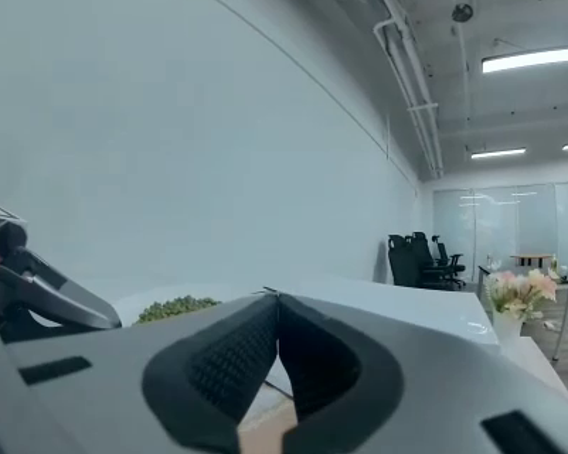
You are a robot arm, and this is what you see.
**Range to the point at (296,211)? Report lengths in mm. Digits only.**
1094

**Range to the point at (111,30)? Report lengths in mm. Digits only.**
374

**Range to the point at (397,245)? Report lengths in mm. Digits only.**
2139

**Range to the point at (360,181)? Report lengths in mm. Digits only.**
1737

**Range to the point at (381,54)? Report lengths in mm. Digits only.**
2048

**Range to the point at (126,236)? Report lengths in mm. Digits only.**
528

